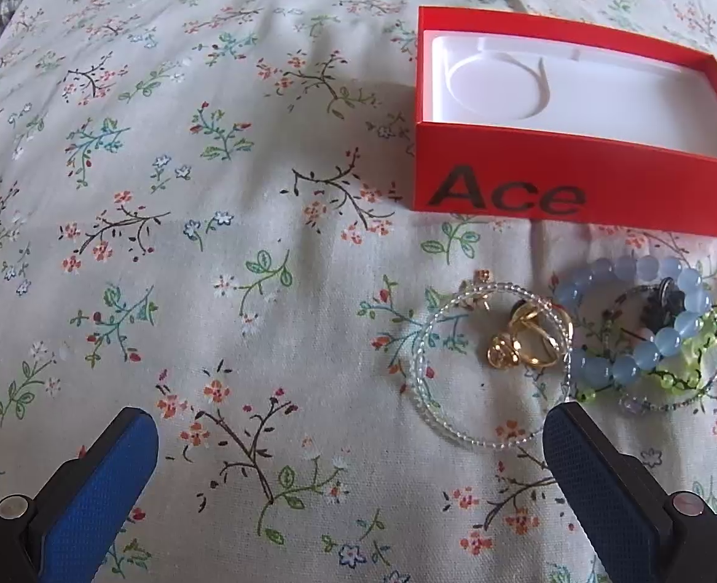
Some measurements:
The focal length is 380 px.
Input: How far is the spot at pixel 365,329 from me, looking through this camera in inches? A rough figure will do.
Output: roughly 7 inches
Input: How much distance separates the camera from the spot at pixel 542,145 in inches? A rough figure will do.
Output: roughly 6 inches
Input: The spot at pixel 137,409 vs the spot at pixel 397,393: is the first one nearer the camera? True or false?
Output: true
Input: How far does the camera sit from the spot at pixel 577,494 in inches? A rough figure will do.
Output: roughly 3 inches
